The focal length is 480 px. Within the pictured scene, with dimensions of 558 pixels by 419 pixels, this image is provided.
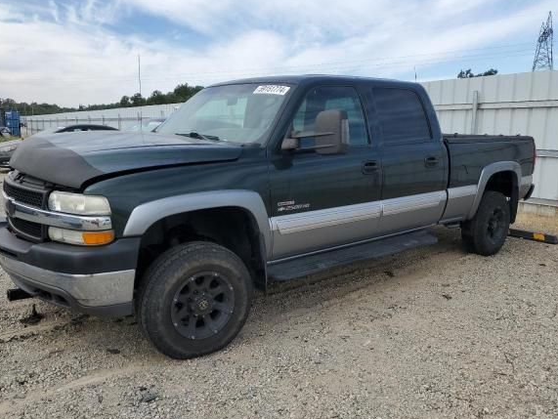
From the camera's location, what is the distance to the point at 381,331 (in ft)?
12.1

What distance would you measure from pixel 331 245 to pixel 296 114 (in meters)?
1.13

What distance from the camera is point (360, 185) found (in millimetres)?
4047

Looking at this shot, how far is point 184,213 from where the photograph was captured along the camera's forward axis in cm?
316

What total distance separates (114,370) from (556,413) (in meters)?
2.63

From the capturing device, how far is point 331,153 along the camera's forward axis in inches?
142

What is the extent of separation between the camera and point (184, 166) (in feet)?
10.2

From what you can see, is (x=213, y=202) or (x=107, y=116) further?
(x=107, y=116)

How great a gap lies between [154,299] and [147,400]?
0.58 meters

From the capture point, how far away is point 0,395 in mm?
2780

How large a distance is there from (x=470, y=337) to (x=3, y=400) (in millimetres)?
3139

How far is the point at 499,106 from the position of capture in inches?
346

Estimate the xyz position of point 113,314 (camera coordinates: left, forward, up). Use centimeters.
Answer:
(99, 290, -63)

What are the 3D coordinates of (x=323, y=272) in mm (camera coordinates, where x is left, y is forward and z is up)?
(-471, 5066, -666)

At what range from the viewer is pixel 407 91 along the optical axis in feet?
15.6

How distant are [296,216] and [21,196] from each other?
6.22 feet

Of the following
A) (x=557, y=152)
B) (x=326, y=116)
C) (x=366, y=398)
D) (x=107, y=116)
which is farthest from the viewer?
(x=107, y=116)

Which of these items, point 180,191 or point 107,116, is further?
point 107,116

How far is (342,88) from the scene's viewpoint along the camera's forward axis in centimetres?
414

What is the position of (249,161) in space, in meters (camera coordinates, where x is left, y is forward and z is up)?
(0.20, 3.37, 0.33)

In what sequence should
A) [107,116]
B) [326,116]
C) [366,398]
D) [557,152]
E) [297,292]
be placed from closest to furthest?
[366,398], [326,116], [297,292], [557,152], [107,116]

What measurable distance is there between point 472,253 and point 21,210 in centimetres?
490
